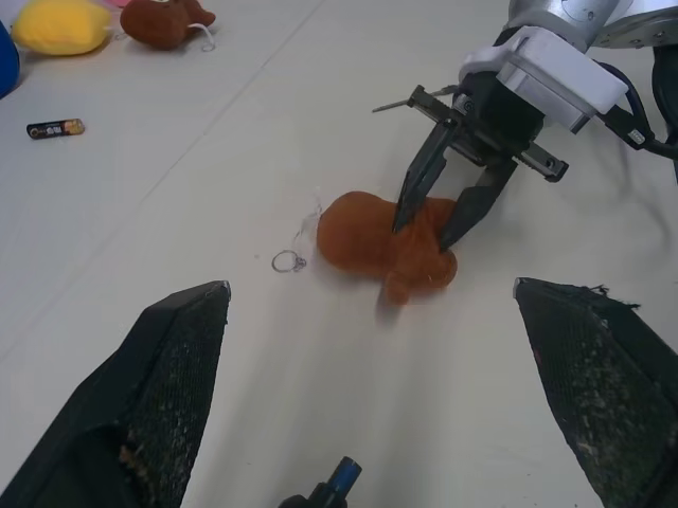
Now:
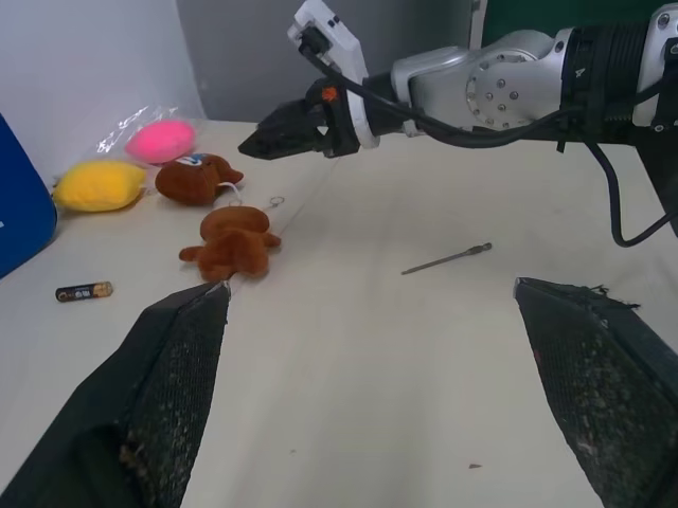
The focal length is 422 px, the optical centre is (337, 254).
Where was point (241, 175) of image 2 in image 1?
[213, 16]
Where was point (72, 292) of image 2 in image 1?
[43, 128]
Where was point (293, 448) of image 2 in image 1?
[256, 256]
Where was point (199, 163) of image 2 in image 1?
[166, 0]
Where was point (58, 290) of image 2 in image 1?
[29, 126]
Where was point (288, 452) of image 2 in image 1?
[251, 259]
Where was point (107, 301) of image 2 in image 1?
[79, 138]
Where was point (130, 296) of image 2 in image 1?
[102, 134]
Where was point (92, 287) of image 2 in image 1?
[63, 124]
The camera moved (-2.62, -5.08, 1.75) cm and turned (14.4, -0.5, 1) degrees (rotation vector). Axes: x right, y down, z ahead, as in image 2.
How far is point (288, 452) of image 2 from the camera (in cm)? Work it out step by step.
Same point in image 1: (251, 259)
Lens distortion: small
Without the rotation = (251, 259) rotated by (-14.4, 0.5, -1) degrees = (253, 369)
Shift in y = 369 - 452 = -83 px
Pixels from centre = 369 - 254 = 115 px
Depth = (focal length · move down - pixels from centre · move ahead) / shift = (422 · (-5.08) - 115 · 1.75) / (-83) = (-2143.76 - 201.25) / (-83) = -2345.01 / (-83) = 28.3 cm
